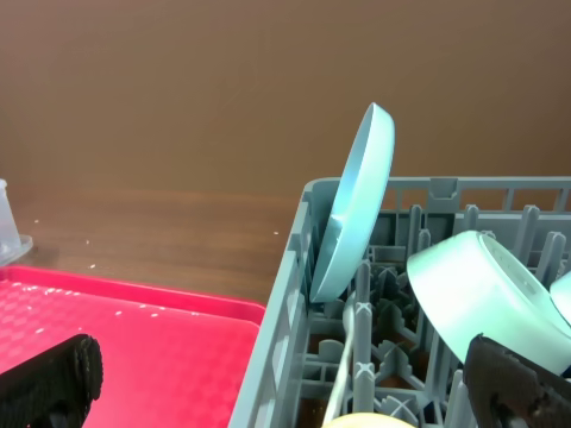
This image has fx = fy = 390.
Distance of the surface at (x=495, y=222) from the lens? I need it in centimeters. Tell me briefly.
It's 40.0 centimetres away.
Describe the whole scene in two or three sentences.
A grey dish rack holding pale mint-green dishes stands on a brown wooden surface, with a bright pinkish-red tray to its left. Part of a clear plastic container shows at the left edge, and a plain brown background fills the top. Dark gripper fingers are visible at the lower left and lower right.
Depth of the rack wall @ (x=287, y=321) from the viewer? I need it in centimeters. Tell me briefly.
It's 26.2 centimetres away.
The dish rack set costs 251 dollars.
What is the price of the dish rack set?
The dish rack set costs 251 dollars.
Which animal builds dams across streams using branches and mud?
Beavers build dams across streams using branches and mud.
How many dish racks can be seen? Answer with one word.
One
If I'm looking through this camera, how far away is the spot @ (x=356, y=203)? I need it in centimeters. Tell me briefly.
Close to 26.8 centimetres.
